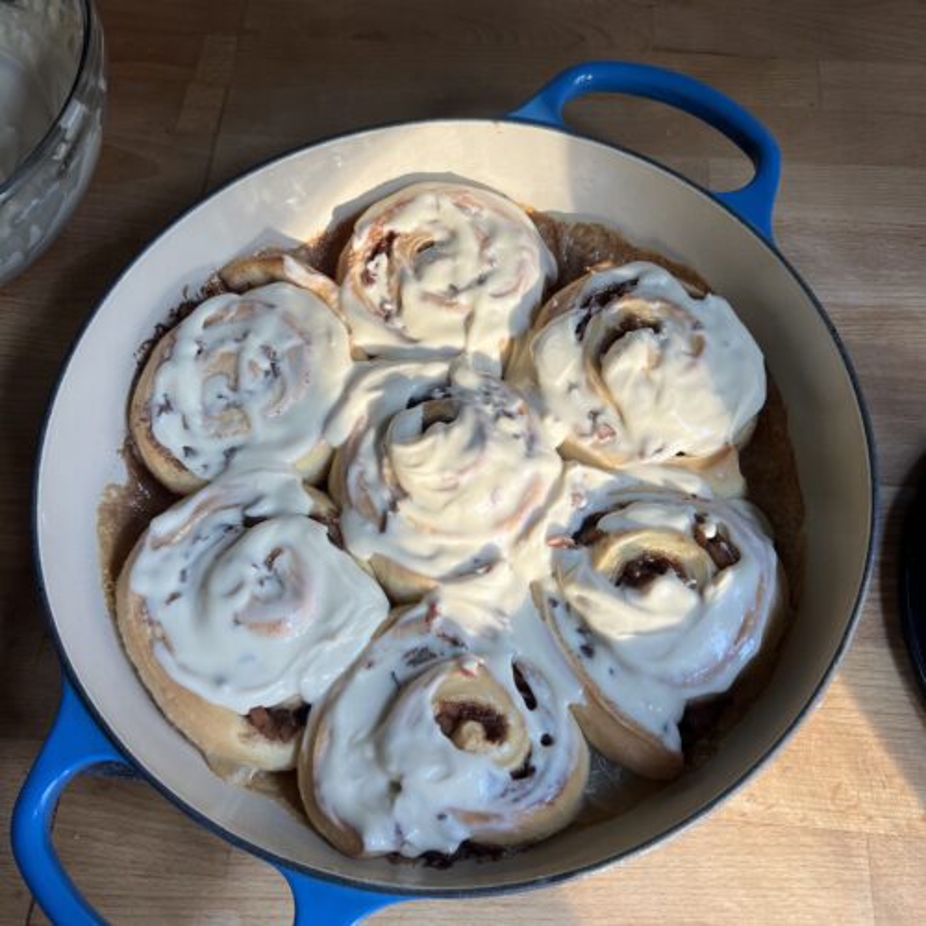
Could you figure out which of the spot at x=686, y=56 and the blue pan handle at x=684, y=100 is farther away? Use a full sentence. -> Of the spot at x=686, y=56 and the blue pan handle at x=684, y=100, the more distant from the viewpoint is the spot at x=686, y=56.
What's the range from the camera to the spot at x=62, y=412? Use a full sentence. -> Along the camera's viewing axis, the spot at x=62, y=412 is 59.0 centimetres out.
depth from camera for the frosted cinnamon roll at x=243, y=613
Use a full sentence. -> The frosted cinnamon roll at x=243, y=613 lies at roughly 56.0 centimetres from the camera.
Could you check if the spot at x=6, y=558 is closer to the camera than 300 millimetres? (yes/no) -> No.
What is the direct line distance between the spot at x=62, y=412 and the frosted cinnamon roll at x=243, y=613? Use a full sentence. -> The frosted cinnamon roll at x=243, y=613 lies at a distance from the spot at x=62, y=412 of about 10.5 centimetres.
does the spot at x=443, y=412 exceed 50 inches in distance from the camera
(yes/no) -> No.
